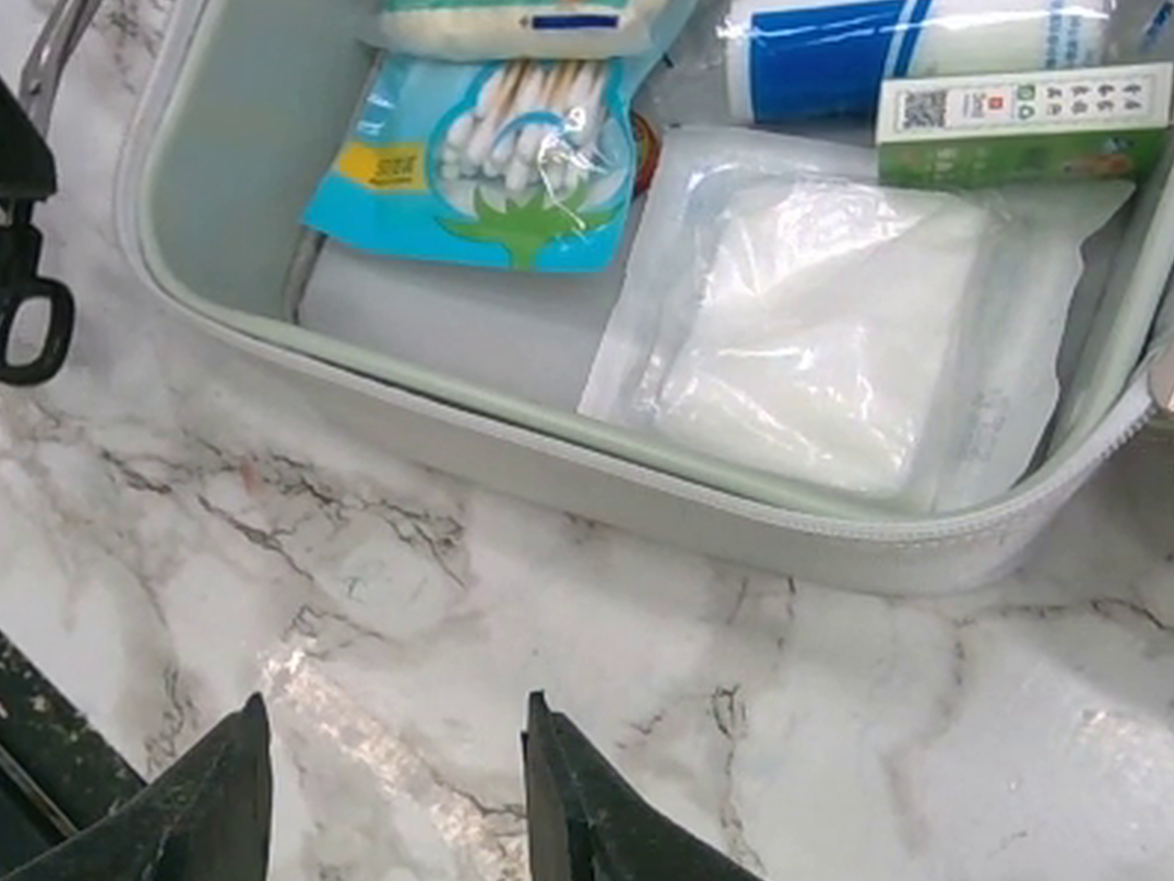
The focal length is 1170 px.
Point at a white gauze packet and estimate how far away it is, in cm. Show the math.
Pixel: (820, 314)
Edge pixels: (647, 237), (1056, 366)
Size in the image = sqrt((1056 - 647)^2 + (366 - 237)^2) = 429 px
Actual size: about 10.2 cm
Depth = focal length * actual size / size in the image = 1170 * 10.2 / 429 = 27.8 cm
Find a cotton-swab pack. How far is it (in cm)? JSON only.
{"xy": [480, 169], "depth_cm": 30.0}
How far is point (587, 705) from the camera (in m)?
0.304
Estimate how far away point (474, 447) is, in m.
0.280
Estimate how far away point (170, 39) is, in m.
0.274
